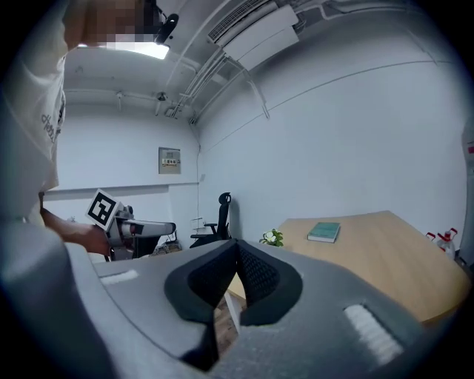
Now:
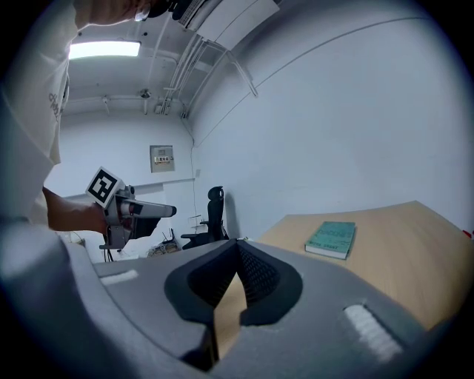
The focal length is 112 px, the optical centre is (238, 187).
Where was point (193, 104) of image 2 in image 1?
[203, 112]
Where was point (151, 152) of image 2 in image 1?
[159, 154]
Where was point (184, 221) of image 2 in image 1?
[186, 223]
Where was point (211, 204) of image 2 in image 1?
[221, 208]
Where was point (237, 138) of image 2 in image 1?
[247, 151]
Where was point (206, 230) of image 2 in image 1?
[210, 232]
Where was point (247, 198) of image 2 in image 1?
[253, 203]
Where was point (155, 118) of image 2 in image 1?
[165, 120]
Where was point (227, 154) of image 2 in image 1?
[236, 164]
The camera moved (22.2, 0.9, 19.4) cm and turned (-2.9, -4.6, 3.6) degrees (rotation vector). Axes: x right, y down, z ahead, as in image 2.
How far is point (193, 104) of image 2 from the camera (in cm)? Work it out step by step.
Same point in image 1: (203, 112)
Lens distortion: too large to triangulate
Estimated depth: about 187.3 cm
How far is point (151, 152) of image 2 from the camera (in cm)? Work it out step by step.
Same point in image 1: (159, 154)
Lens distortion: too large to triangulate
Estimated depth: about 172.2 cm
